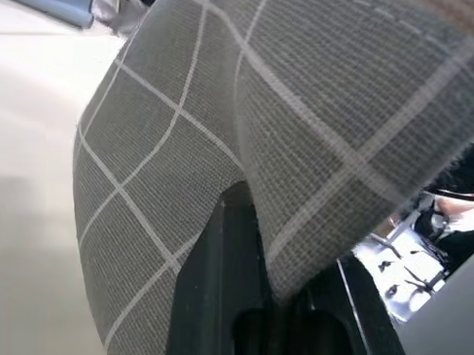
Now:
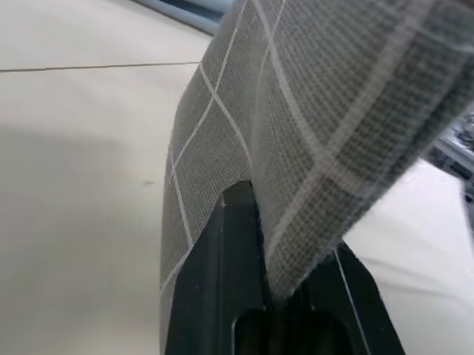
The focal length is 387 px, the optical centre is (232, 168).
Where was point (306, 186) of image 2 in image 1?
moved
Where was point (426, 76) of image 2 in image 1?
on the gripper
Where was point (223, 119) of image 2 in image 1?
moved
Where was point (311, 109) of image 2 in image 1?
moved
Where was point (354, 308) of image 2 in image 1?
on the gripper
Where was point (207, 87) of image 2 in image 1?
moved
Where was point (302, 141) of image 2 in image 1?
moved
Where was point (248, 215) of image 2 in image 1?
on the gripper
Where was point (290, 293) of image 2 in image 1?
on the gripper
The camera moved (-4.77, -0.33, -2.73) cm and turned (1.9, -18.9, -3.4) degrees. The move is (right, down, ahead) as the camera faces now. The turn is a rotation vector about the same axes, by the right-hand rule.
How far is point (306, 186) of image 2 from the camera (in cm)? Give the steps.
Match in image 1: it moved, so can't triangulate
Estimated depth ≈ 6.1 cm
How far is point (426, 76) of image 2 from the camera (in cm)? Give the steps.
Match in image 1: it moves with the camera, so can't triangulate
Estimated depth ≈ 5.8 cm
